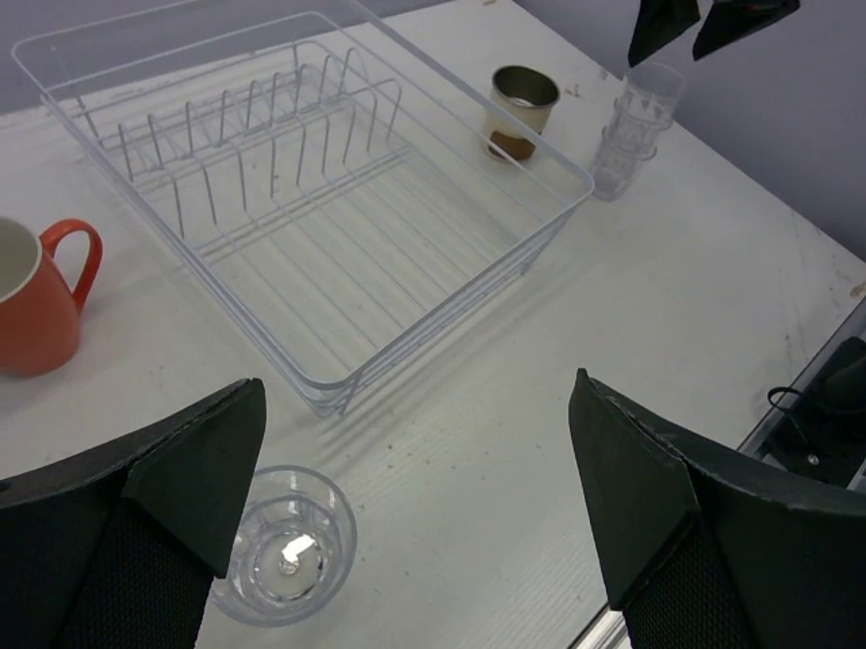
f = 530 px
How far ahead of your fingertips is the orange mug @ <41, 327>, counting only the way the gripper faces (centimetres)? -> Looks like 15.8 cm.
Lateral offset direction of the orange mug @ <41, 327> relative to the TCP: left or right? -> Easy: left.
